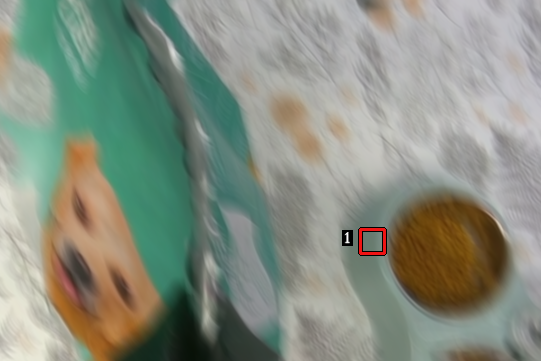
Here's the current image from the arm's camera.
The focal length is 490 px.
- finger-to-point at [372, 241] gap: 34.7 centimeters
